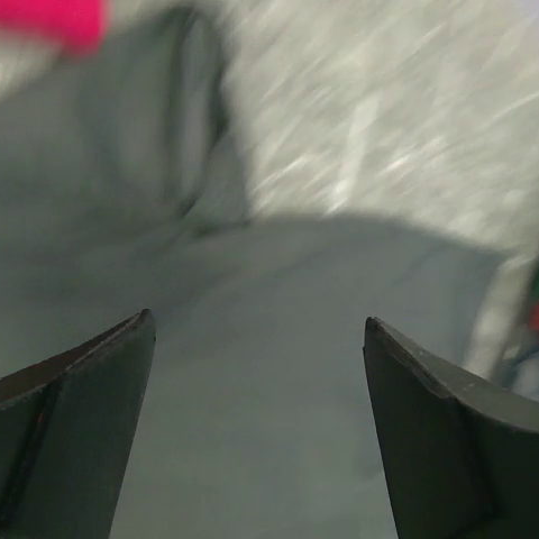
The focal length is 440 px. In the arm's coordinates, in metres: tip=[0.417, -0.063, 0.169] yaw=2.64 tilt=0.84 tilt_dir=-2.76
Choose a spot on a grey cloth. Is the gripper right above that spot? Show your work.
Grey cloth: pixel (255, 371)
Where the gripper would land: (120, 243)
Error right in the image ≈ 0.101 m
Error up in the image ≈ -0.118 m
Image right, in the arm's axes = (cos(yaw), sin(yaw)) = (cos(2.64), sin(2.64)) = (-0.877, 0.481)
Image up, in the arm's axes = (-sin(yaw), cos(yaw)) = (-0.481, -0.877)
Move = error right * image right + error up * image up = 0.101 * (-0.877, 0.481) + (-0.118) * (-0.481, -0.877) = (-0.032, 0.152) m
New position = tip + move = (0.417, -0.063) + (-0.032, 0.152) = (0.385, 0.089) m
Length of the move = sqrt((-0.032)^2 + 0.152^2) = 0.155 m
Lined up (within 0.02 m)? 0.155 >= 0.02, so no
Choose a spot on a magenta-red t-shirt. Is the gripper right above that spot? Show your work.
Magenta-red t-shirt: pixel (30, 16)
Where the gripper would land: (120, 243)
Error right in the image ≈ -0.040 m
Error up in the image ≈ 0.117 m
Image right, in the arm's axes = (cos(yaw), sin(yaw)) = (cos(2.64), sin(2.64)) = (-0.877, 0.481)
Image up, in the arm's axes = (-sin(yaw), cos(yaw)) = (-0.481, -0.877)
Move = error right * image right + error up * image up = -0.040 * (-0.877, 0.481) + 0.117 * (-0.481, -0.877) = (-0.021, -0.122) m
New position = tip + move = (0.417, -0.063) + (-0.021, -0.122) = (0.396, -0.185) m
Length of the move = sqrt((-0.021)^2 + (-0.122)^2) = 0.124 m
Lined up (within 0.02 m)? 0.124 >= 0.02, so no
